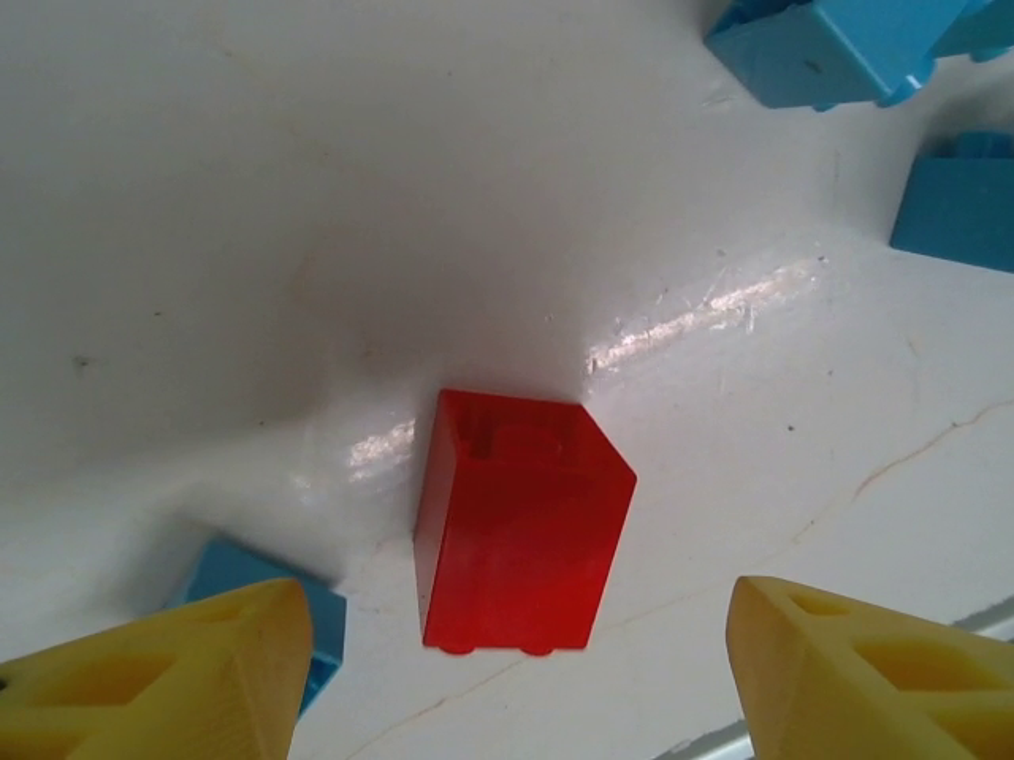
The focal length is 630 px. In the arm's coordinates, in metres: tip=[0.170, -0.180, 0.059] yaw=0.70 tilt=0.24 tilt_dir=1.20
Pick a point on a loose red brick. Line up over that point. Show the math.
Loose red brick: pixel (520, 523)
Spot straight below the gripper: (500, 557)
Gap right in the image: about 0.004 m
Gap up in the image: about 0.006 m
Image right, in the arm's axes = (cos(yaw), sin(yaw)) = (cos(0.70), sin(0.70)) = (0.765, 0.644)
Image up, in the arm's axes = (-sin(yaw), cos(yaw)) = (-0.644, 0.765)
Move = gap right * image right + gap up * image up = 0.004 * (0.765, 0.644) + 0.006 * (-0.644, 0.765) = (-0.001, 0.007) m
Target = tip + move = (0.170, -0.180) + (-0.001, 0.007) = (0.169, -0.173) m
Distance to move = sqrt((-0.001)^2 + 0.007^2) = 0.007 m
Lined up already (within 0.02 m)? 0.007 < 0.02, so yes
